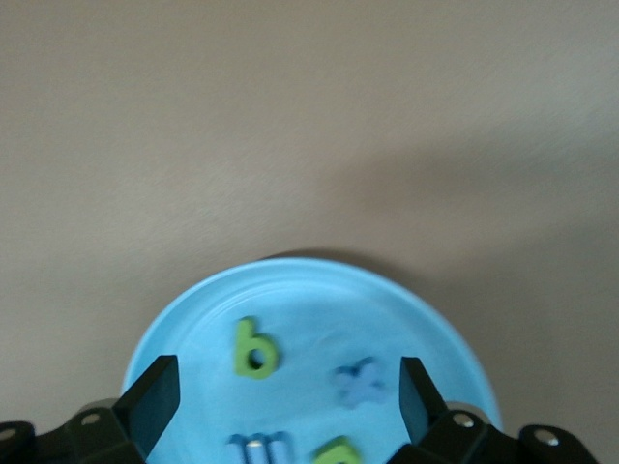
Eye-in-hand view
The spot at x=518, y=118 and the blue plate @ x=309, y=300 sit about 142 mm from each other.
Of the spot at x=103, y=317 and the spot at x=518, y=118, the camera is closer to the spot at x=518, y=118.
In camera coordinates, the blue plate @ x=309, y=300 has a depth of 204 mm.
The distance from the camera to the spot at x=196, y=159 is 212 mm.
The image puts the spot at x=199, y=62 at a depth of 205 mm.
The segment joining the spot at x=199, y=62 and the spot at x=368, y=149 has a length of 105 mm.
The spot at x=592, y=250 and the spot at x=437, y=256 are 77 mm apart.
